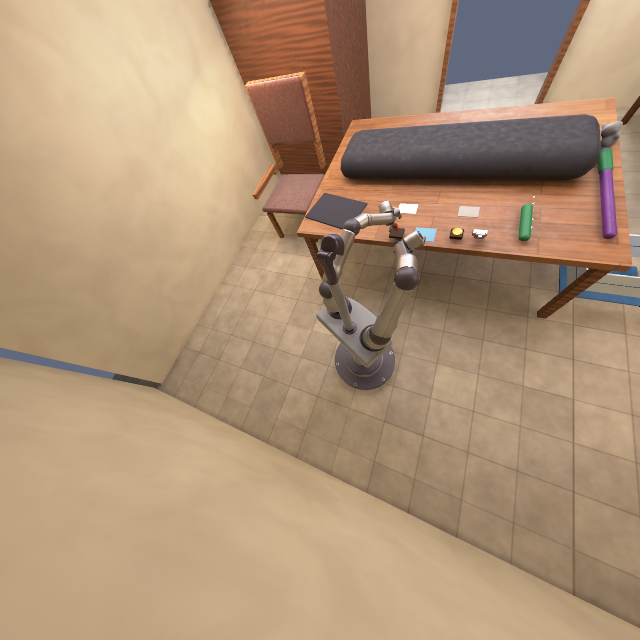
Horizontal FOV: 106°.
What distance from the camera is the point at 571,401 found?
170.2 centimetres

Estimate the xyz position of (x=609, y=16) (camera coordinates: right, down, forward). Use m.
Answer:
(2.671, -2.801, 2.194)

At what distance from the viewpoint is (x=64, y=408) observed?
1182mm

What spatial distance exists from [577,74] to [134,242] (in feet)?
15.857

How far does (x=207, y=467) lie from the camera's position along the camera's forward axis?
3.760ft

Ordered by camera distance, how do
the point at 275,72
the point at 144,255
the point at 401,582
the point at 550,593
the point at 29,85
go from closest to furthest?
1. the point at 401,582
2. the point at 550,593
3. the point at 29,85
4. the point at 144,255
5. the point at 275,72

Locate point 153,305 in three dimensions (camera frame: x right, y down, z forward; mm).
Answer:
(-1660, -145, 2370)

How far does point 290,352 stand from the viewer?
2.418 m

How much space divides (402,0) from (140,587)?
4.588m

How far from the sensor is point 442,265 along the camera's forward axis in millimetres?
2405

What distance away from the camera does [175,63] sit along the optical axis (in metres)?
2.080

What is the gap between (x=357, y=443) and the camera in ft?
6.318

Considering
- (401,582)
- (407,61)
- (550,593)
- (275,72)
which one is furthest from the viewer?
(407,61)

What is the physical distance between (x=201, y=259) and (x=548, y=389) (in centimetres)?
344.4

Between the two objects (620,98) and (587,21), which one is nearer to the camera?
(587,21)

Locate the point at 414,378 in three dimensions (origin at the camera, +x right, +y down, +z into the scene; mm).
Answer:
(805, 498, 2025)

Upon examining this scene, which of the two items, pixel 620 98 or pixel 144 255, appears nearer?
pixel 144 255

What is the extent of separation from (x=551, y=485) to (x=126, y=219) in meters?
3.713

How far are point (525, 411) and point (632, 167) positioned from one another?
2747 mm

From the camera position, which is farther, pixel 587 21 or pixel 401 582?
pixel 587 21

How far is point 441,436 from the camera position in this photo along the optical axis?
1.806 m

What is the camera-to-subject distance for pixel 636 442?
5.034ft

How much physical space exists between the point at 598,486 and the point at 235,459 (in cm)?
226.2
